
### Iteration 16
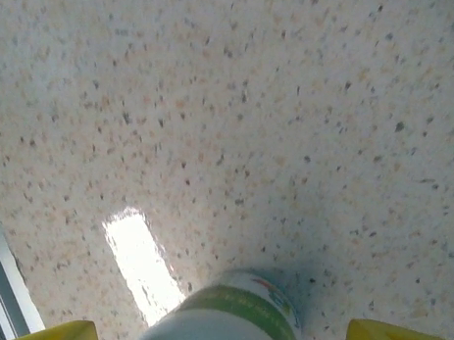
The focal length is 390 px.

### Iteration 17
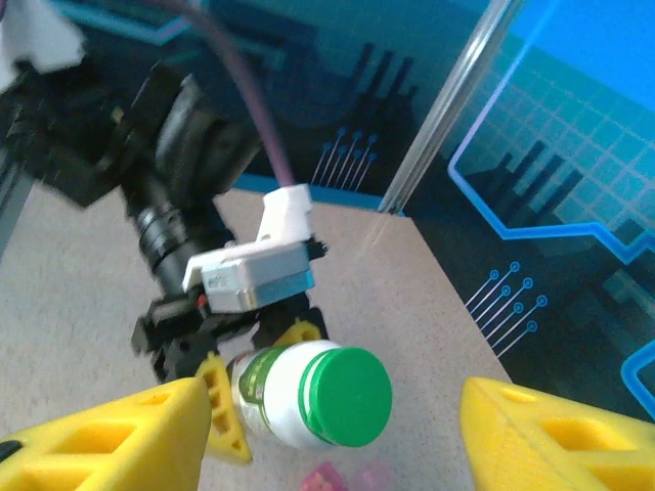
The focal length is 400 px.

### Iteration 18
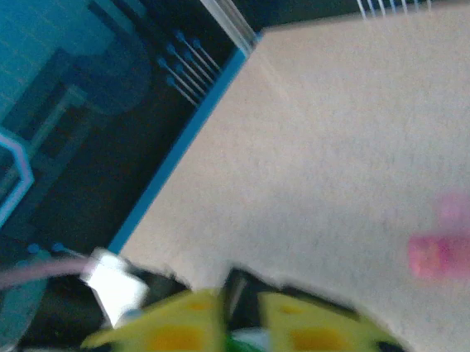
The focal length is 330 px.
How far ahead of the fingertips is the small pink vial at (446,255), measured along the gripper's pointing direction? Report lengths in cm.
18 centimetres

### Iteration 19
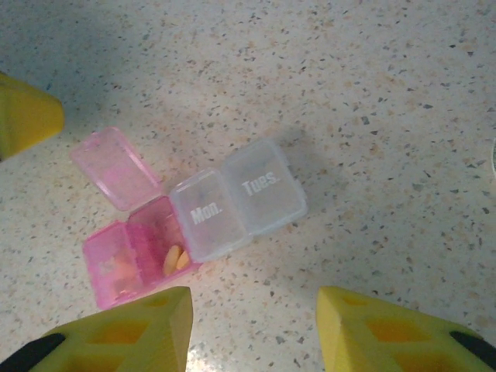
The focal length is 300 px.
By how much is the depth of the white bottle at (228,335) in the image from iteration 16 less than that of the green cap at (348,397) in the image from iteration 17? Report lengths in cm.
7 centimetres
